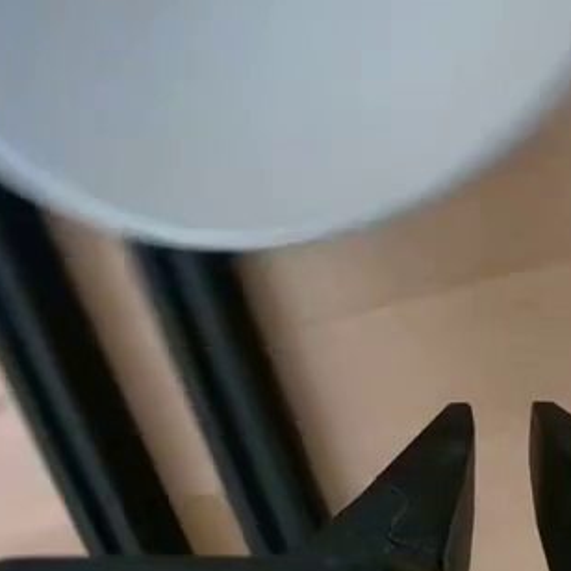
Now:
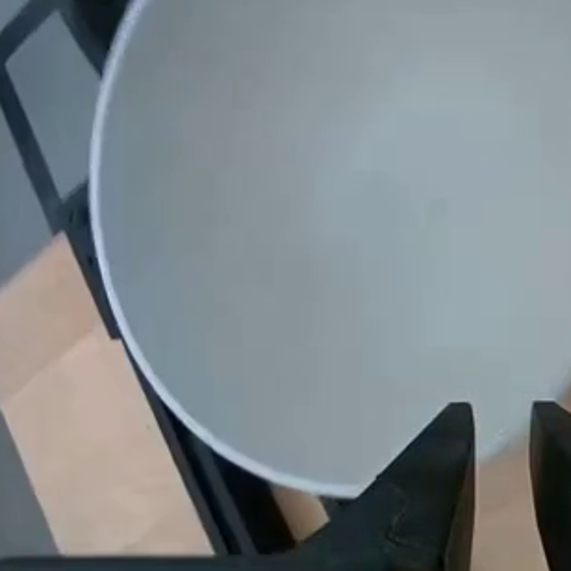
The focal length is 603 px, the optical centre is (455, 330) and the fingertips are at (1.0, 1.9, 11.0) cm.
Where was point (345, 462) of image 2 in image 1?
[206, 218]
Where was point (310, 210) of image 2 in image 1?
out of view
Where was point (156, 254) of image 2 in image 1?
out of view
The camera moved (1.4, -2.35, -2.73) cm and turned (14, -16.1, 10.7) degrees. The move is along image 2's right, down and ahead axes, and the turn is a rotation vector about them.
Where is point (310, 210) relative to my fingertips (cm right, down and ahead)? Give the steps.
Same point in image 1: out of view, so can't triangulate
Estimated depth: about 20.0 cm
Right of the camera = (x - centre x) * depth / focal length = (310 - 455) * 20.0 / 603 = -4.8 cm
Down from the camera = (y - centre y) * depth / focal length = (210 - 330) * 20.0 / 603 = -4.0 cm
From the fingertips = (right, down, depth) - fingertips = (-4.8, -4.0, 20.0) - (1.0, 1.9, 11.0) = (-5.8, -5.9, 9.0) cm
Between the fingers? no
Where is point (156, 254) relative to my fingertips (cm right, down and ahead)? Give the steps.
Same point in image 1: out of view, so can't triangulate
Estimated depth: about 17.6 cm
Right of the camera = (x - centre x) * depth / focal length = (156 - 455) * 17.6 / 603 = -8.7 cm
Down from the camera = (y - centre y) * depth / focal length = (254 - 330) * 17.6 / 603 = -2.2 cm
From the fingertips = (right, down, depth) - fingertips = (-8.7, -2.2, 17.6) - (1.0, 1.9, 11.0) = (-9.7, -4.1, 6.6) cm
Between the fingers? no
